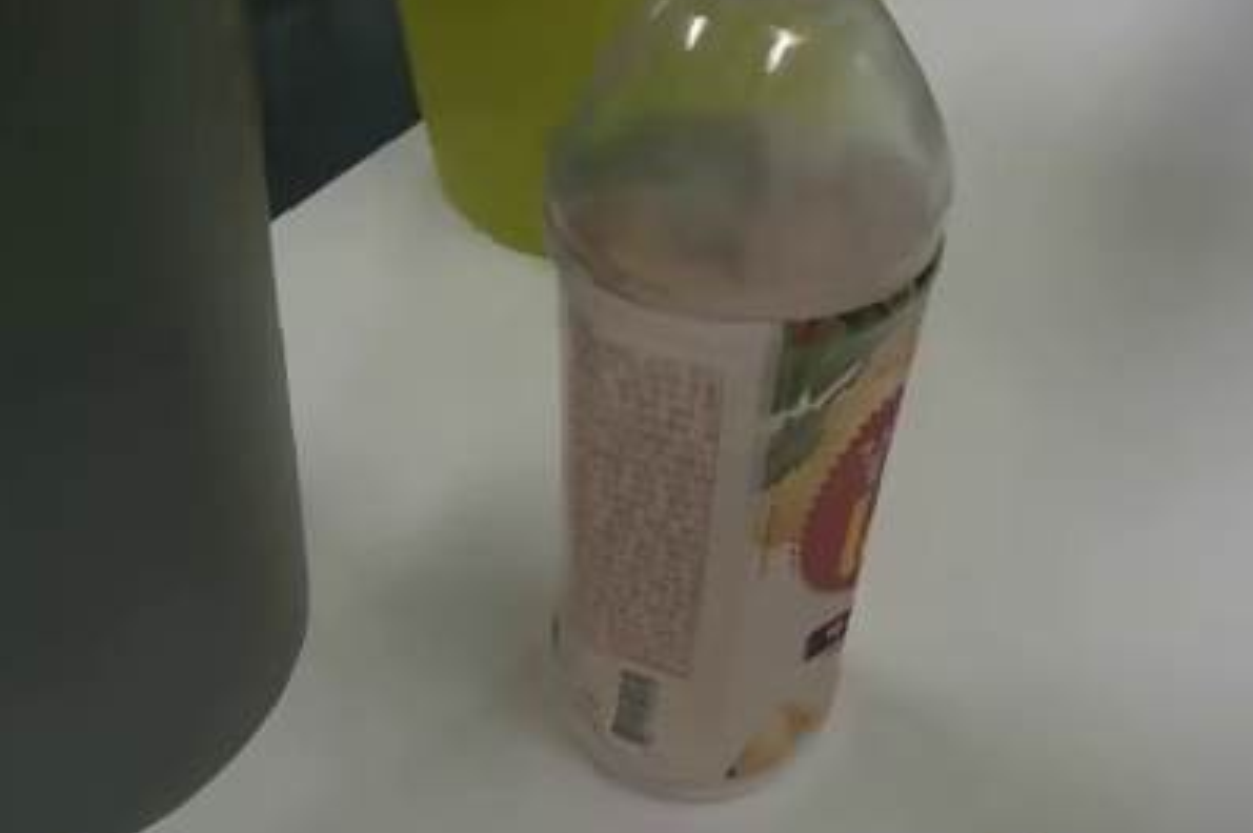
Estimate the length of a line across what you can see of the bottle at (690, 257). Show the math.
Actual size: about 6.1 cm
Endpoints: (557, 257), (938, 257)
Apparent size = 938 - 557 = 381 px
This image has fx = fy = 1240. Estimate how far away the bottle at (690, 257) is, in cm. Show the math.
Depth = focal length * actual size / apparent size = 1240 * 6.1 / 381 = 19.9 cm
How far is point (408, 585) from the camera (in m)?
0.346
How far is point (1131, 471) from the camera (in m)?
0.364
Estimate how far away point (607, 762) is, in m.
0.295
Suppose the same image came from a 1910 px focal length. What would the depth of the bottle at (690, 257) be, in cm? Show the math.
Depth = focal length * actual size / apparent size = 1910 * 6.1 / 381 = 30.6 cm
